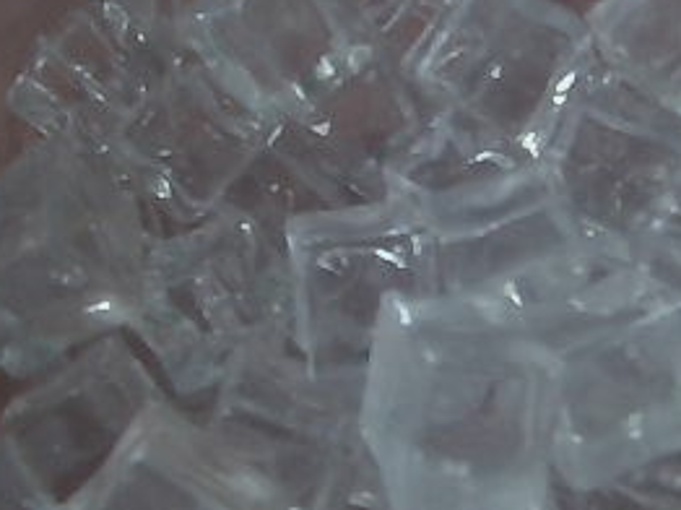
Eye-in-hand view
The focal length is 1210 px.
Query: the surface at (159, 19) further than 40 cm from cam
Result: No.
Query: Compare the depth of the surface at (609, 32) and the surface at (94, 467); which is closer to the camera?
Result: The surface at (94, 467).
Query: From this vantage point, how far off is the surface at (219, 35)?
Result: Approx. 20.8 cm.
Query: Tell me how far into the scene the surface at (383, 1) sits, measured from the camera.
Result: Approx. 22.2 cm.
